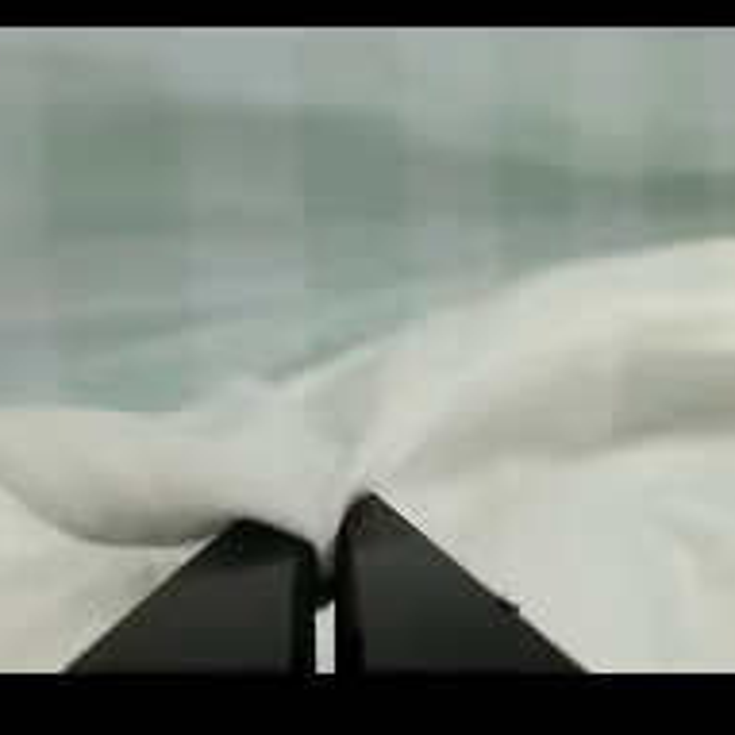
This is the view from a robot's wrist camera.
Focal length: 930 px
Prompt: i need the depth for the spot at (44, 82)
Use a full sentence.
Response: The spot at (44, 82) appears at a camera distance of 9.4 inches.

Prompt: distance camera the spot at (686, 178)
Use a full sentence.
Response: From the viewpoint of this photo, the spot at (686, 178) is 14.8 inches away.

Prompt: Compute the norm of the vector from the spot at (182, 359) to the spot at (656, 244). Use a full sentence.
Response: The estimated distance from the spot at (656, 244) to the spot at (182, 359) is 7.9 inches.

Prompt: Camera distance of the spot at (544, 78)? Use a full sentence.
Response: The spot at (544, 78) has a depth from the camera of 13.1 inches.

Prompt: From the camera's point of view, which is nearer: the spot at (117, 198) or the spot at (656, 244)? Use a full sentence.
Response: For the spot at (117, 198) versus the spot at (656, 244), closer to the camera is the spot at (117, 198).

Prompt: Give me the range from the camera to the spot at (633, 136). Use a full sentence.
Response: The camera is separated from the spot at (633, 136) by 14.1 inches.

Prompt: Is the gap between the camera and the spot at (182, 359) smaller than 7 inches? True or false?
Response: false

